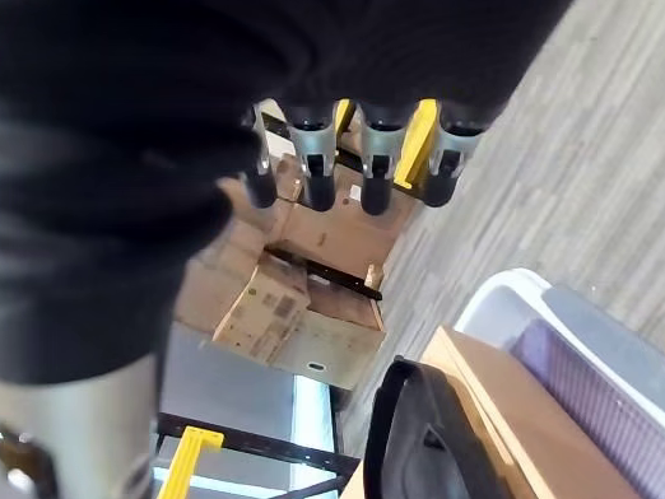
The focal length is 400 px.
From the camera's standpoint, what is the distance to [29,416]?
0.298 ft

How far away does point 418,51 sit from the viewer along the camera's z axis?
81 mm

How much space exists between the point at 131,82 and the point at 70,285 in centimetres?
3.7

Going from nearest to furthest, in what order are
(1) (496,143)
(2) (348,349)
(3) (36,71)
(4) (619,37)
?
(3) (36,71), (4) (619,37), (1) (496,143), (2) (348,349)

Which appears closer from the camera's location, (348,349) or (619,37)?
(619,37)

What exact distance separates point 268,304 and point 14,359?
1577mm

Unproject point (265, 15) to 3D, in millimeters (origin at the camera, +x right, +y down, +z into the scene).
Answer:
(-10, -35, 61)

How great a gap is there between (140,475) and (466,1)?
149 mm

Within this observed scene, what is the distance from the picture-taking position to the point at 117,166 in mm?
63

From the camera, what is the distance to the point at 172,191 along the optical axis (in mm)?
70

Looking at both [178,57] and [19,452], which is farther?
[19,452]

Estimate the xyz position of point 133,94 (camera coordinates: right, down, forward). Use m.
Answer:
(-0.030, -0.023, 0.060)

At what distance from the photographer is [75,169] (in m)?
0.06

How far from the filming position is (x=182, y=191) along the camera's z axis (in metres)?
0.07

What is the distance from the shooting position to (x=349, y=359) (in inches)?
70.20

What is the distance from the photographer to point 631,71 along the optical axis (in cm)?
92.1

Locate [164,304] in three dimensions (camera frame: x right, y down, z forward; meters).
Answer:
(-0.036, 0.012, 0.086)

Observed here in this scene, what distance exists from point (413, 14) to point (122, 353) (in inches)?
3.52

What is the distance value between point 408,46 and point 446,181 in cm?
10.3

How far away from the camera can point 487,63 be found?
8.6cm

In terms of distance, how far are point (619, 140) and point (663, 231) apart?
0.769ft

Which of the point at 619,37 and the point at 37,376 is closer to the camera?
the point at 37,376

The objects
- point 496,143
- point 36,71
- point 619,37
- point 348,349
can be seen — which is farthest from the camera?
point 348,349
